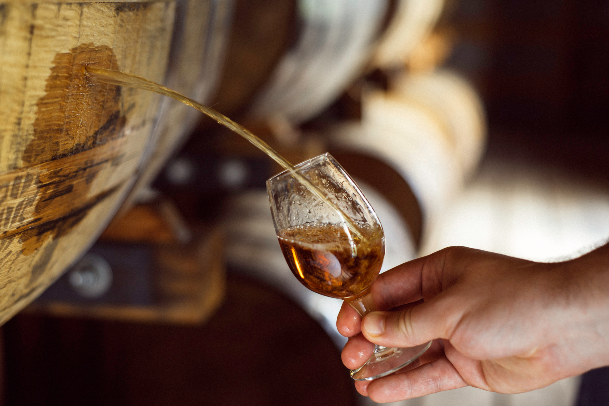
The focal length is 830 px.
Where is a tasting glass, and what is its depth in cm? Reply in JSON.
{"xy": [332, 263], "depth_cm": 50.0}
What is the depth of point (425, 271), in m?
0.549
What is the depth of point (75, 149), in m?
0.382
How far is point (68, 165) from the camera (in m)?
0.382
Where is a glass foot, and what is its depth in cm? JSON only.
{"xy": [389, 361], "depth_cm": 54.8}
